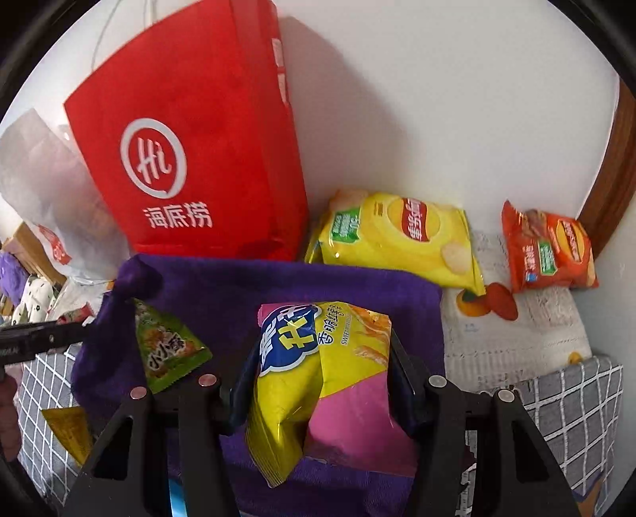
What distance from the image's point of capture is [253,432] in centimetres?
6.9

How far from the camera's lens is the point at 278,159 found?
0.19m

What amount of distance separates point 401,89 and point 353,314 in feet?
0.75

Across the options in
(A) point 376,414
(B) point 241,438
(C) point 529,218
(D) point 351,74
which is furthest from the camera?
(C) point 529,218

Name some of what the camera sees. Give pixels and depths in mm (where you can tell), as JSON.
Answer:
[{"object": "purple bag", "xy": [278, 286], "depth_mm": 235}, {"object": "grey checked cloth", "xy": [565, 406]}, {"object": "red Haidilao bag", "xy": [191, 151], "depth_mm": 156}, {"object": "green packet", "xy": [167, 346], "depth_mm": 176}]

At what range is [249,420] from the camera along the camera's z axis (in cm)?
7.2

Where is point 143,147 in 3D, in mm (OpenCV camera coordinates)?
(-157, -108, 152)

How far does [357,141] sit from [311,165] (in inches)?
2.40

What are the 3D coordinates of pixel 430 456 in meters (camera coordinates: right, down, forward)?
(0.026, 0.045, 0.042)

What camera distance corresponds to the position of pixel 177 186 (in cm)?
18.3

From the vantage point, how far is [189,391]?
6.3cm

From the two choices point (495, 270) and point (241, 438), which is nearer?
point (241, 438)

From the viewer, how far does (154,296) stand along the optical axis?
9.91 inches

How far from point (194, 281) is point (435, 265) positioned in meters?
0.26

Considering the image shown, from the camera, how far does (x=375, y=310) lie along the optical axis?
20.6 centimetres

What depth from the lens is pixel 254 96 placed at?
12.6cm

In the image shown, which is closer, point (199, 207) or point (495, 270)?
point (199, 207)

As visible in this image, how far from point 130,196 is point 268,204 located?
6.48 inches
